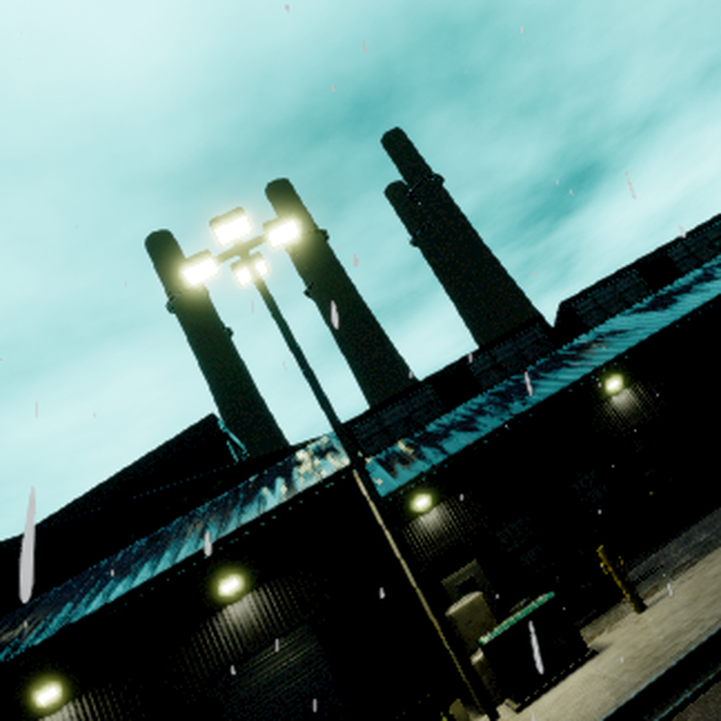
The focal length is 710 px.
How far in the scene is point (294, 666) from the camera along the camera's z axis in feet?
69.6

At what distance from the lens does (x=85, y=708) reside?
21183mm

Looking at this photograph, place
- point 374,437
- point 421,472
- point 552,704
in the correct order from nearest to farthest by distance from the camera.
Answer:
point 552,704 < point 421,472 < point 374,437

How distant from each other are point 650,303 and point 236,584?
19.0m

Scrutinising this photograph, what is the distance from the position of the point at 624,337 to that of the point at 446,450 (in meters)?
8.02

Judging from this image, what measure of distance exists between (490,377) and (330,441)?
13.5 m

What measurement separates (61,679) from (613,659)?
1654cm

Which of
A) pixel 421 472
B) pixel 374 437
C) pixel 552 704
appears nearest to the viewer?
pixel 552 704

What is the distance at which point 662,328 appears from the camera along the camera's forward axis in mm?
23357

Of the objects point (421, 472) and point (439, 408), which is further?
point (439, 408)

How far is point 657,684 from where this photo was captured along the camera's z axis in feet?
24.8

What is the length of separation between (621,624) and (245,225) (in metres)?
9.99

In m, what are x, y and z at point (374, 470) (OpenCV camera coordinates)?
(0.77, 3.79, 26.32)

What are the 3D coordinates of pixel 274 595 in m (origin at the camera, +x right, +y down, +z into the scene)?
(-2.15, 6.47, 21.66)

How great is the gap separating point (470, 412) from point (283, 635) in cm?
1001

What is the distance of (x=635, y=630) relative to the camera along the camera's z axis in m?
10.9

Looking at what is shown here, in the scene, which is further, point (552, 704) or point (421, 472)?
point (421, 472)

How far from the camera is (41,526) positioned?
23387 millimetres

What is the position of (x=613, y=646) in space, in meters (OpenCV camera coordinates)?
(3.92, 4.30, 10.91)

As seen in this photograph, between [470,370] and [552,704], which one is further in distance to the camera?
[470,370]

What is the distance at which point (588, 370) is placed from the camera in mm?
23285

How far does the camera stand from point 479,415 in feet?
84.6

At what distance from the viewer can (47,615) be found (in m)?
18.5
